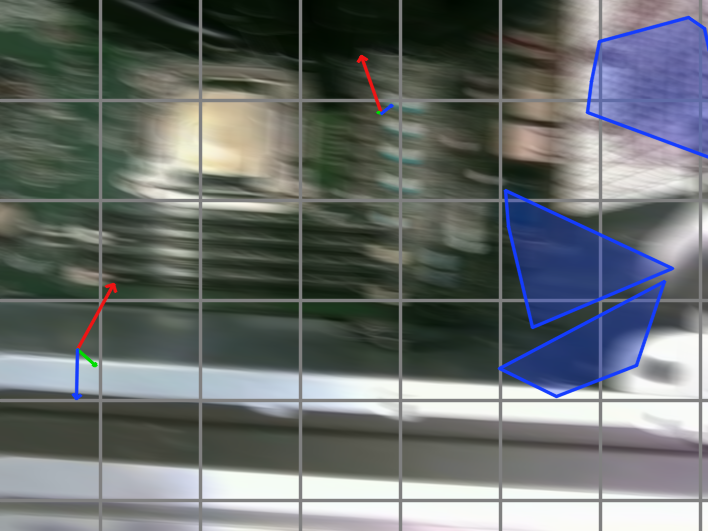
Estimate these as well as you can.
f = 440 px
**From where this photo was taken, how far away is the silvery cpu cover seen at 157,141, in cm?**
Approximately 22.4 cm.

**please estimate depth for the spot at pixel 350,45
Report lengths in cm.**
Approximately 10.5 cm.

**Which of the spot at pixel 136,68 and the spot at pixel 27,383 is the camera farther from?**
The spot at pixel 136,68.

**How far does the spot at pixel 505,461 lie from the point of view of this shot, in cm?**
Approximately 8.0 cm.

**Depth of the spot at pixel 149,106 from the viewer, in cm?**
Approximately 22.6 cm.

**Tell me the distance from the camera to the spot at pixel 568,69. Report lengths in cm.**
Approximately 19.7 cm.

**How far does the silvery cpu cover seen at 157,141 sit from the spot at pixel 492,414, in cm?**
Approximately 21.1 cm.

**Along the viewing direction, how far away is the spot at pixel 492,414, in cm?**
Approximately 8.1 cm.

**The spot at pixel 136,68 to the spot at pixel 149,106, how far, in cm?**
Approximately 2.4 cm.

